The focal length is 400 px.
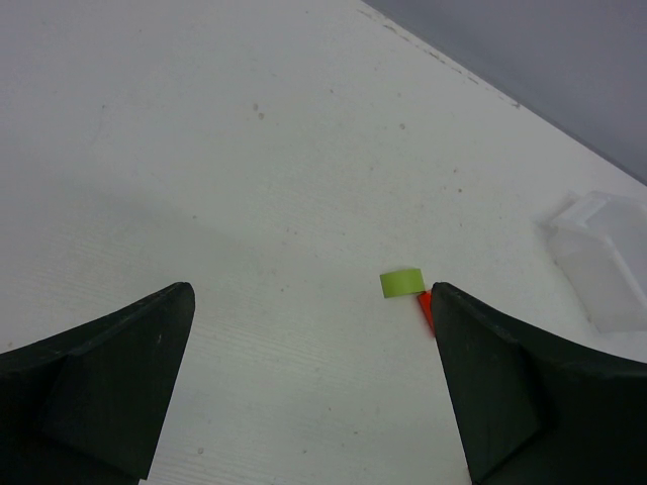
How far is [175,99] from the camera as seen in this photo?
370 mm

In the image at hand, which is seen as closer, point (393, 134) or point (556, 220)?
point (393, 134)

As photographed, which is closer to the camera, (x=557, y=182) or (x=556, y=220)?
(x=556, y=220)

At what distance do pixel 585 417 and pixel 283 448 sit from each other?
308 mm

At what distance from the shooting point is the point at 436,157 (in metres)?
0.495

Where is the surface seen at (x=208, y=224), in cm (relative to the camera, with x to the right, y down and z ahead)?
(-10.8, -1.9, 35.0)

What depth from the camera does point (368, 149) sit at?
0.452 metres

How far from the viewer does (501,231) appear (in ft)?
1.661

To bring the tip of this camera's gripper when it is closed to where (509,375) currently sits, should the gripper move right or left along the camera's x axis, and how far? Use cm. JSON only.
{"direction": "right", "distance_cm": 4.8}

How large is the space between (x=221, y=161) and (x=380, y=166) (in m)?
0.179

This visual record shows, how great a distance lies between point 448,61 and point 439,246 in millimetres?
288

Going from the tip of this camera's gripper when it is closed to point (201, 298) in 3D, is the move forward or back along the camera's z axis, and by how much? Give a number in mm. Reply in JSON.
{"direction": "forward", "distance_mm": 182}

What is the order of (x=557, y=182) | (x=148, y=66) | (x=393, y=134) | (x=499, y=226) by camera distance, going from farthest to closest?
(x=557, y=182)
(x=499, y=226)
(x=393, y=134)
(x=148, y=66)

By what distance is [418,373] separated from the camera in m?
0.397

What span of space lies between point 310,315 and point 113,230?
182 mm

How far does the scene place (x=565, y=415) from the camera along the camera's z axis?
66mm

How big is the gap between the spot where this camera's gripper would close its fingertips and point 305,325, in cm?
21.9

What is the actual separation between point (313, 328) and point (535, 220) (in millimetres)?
365

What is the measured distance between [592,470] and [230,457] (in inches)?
11.78

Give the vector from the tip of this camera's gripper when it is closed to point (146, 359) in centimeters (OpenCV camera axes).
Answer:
(-4.4, 0.8, -3.7)

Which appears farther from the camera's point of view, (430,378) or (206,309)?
(430,378)

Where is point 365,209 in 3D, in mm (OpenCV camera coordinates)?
(38, -39, 426)

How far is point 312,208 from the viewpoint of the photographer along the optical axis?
399 millimetres

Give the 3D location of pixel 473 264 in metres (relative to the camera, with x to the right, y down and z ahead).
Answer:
(0.172, 0.022, 0.470)

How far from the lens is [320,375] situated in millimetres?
354

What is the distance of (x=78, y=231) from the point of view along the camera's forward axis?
305 mm

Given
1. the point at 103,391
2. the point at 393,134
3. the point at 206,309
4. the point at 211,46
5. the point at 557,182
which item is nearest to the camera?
the point at 103,391
